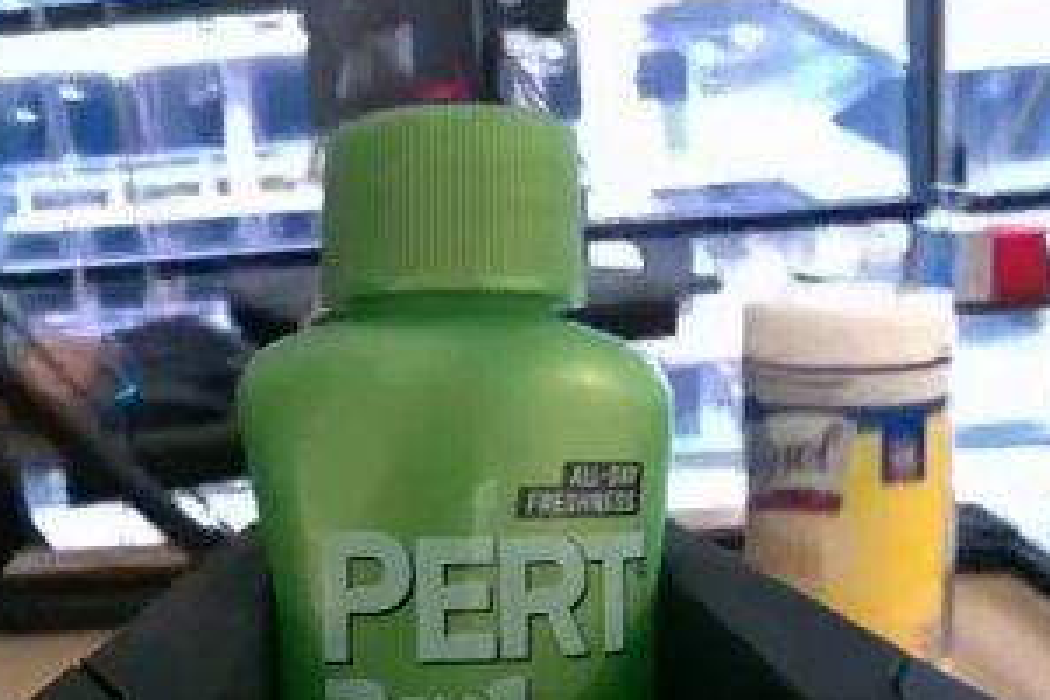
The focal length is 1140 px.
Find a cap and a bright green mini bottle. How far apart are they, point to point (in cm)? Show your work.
Cap: at (453, 176), depth ≈ 9.2 cm
Bright green mini bottle: at (460, 421), depth ≈ 8.6 cm
Difference across the image ≈ 1.9 cm
Depth difference = 9.2 - 8.6 = 0.6 cm
Straight-line distance = √(difference across the image² + depth difference²) = √(1.9² + 0.6²) = 2.0 cm
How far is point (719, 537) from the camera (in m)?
0.816
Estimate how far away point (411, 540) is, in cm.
8.6
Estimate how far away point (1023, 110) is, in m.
3.575
